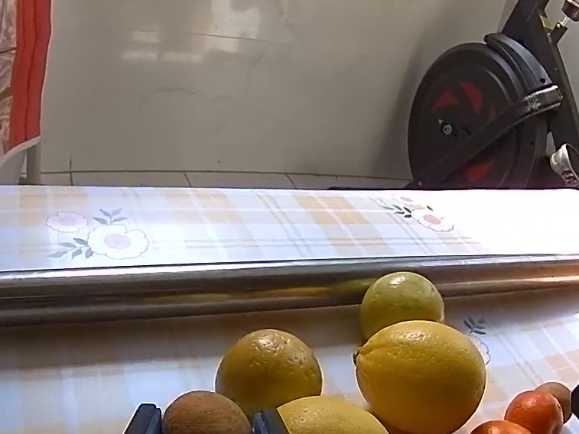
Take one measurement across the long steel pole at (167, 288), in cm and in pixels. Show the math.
Actual size ≈ 2.6 cm
Edge pixels: (167, 265), (169, 316)
Size in the image = sqrt((169 - 167)^2 + (316 - 265)^2) = 51 px
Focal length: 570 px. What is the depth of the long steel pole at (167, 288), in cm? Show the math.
Distance = focal length * actual size / size in the image = 570 * 2.6 / 51 = 29.1 cm
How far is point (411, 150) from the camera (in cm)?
145.9
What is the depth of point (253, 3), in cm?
126.3
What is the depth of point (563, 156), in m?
0.809
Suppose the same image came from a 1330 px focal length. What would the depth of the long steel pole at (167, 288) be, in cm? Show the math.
Distance = focal length * actual size / size in the image = 1330 * 2.6 / 51 = 67.8 cm
